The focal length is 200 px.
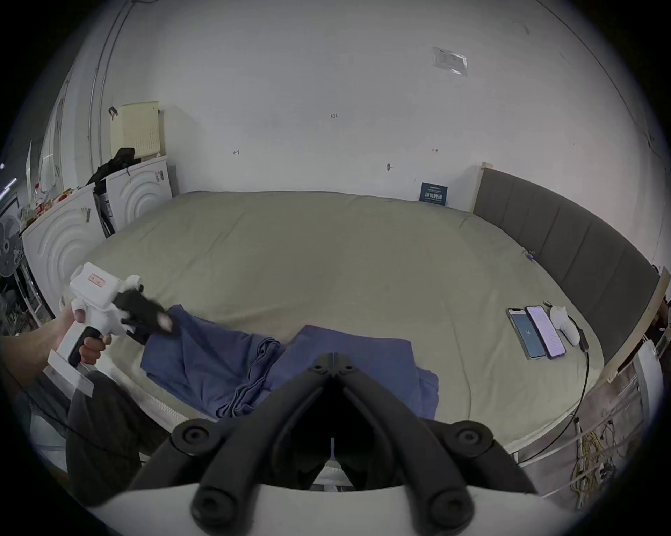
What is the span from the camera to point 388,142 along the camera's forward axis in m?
0.961

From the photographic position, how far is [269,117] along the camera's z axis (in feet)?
3.008

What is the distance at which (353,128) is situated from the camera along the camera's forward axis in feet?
3.080

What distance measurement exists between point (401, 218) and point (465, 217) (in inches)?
16.13

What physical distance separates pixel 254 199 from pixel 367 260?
0.738 meters

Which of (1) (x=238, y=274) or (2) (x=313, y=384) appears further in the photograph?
(1) (x=238, y=274)

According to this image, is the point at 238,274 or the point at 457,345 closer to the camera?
the point at 457,345

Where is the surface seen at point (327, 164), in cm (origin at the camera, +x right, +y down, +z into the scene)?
(-5.0, -61.5, 106.7)

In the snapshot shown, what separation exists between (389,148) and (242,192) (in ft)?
2.990

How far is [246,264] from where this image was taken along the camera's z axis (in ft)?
1.449

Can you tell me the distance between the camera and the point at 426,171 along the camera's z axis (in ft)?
3.350

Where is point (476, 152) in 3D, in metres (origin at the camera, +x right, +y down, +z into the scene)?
(0.871, -0.717, 0.885)

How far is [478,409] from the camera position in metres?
0.190

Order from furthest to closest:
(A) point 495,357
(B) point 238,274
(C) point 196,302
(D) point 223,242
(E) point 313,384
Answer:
1. (D) point 223,242
2. (B) point 238,274
3. (C) point 196,302
4. (A) point 495,357
5. (E) point 313,384

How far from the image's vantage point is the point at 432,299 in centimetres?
38.0

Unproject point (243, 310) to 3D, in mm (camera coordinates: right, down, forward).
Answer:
(-166, 76, 327)

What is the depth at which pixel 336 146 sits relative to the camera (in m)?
1.004

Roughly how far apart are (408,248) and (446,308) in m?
0.239

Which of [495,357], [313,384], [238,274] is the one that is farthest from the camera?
[238,274]

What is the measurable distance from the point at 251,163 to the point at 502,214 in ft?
4.775

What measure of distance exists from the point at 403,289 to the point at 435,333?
12.2 cm

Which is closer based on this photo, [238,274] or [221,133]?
[238,274]

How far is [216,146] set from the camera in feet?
3.353
